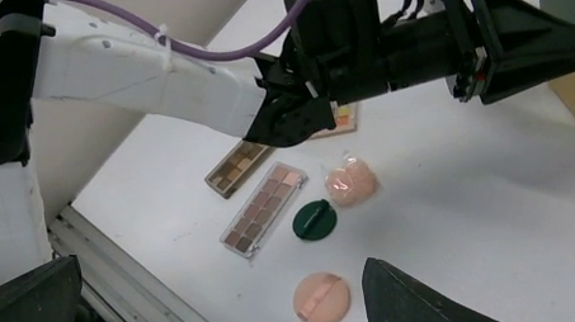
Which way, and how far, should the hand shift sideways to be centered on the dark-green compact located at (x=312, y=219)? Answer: 0.089 metres to the right
